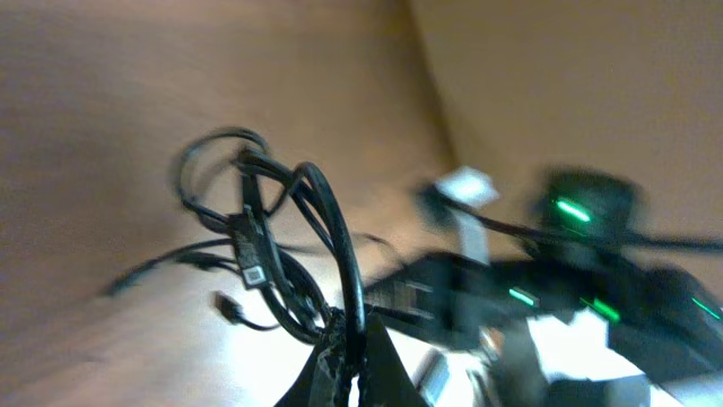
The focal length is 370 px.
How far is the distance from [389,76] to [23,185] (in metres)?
0.625

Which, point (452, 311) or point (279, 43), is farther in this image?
point (279, 43)

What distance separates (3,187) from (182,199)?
0.130 metres

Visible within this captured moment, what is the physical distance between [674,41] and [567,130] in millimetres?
214

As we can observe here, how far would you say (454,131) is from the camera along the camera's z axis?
0.893 meters

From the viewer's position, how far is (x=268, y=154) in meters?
0.465

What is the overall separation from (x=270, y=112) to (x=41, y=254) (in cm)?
28.9

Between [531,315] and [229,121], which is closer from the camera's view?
[531,315]

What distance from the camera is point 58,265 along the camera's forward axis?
27.9cm

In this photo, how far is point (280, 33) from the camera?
0.525 metres

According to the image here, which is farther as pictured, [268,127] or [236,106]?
[268,127]

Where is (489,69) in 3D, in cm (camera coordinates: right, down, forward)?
(27.6, -29.5, 79.8)

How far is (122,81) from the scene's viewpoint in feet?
1.122

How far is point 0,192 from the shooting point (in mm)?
262

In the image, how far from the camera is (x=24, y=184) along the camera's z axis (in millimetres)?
273

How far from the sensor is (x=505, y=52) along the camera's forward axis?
0.770 m

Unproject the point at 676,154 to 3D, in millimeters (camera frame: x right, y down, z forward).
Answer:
(579, -93, 671)
